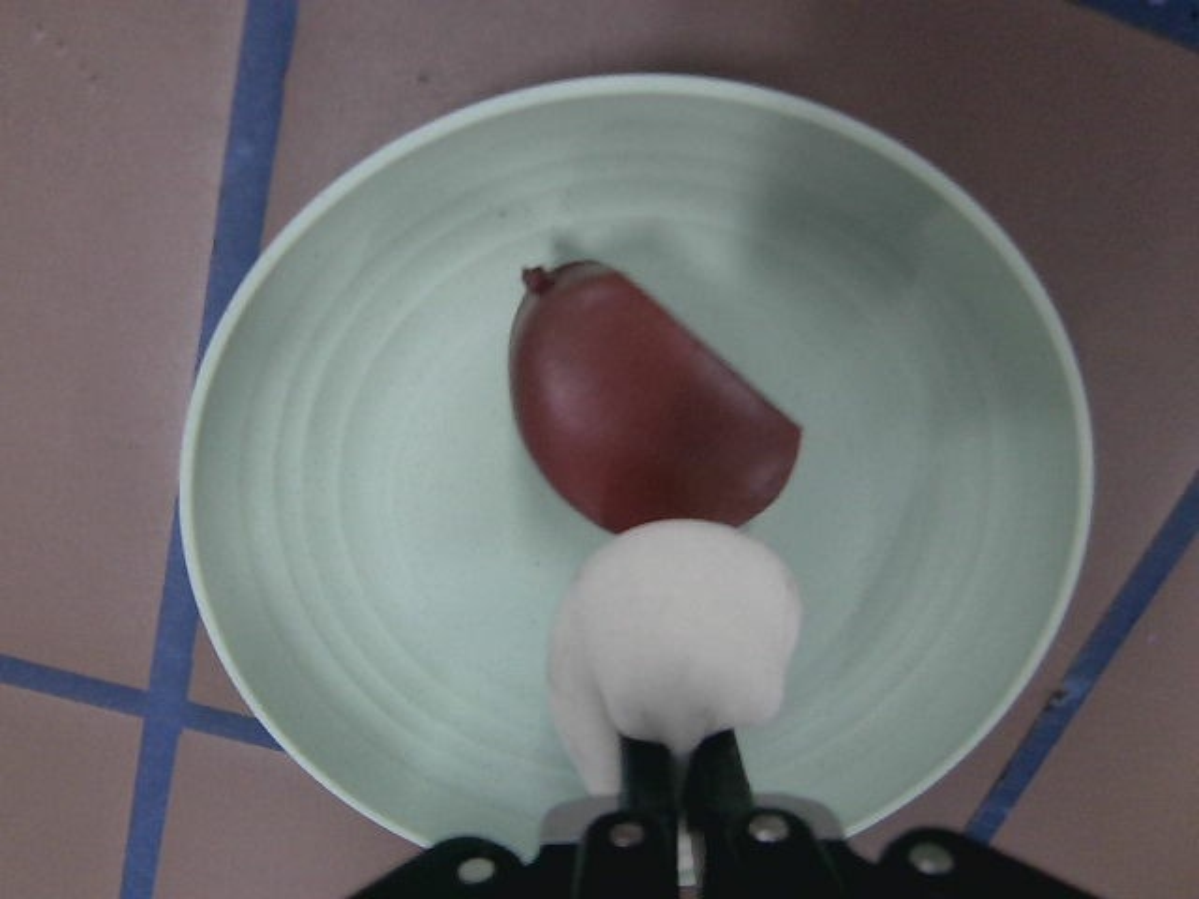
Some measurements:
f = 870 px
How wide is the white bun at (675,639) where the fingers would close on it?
Approx. 0.05 meters.
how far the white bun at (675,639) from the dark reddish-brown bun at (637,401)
Approx. 0.04 meters.
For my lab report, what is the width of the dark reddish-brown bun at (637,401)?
Approx. 0.04 meters.
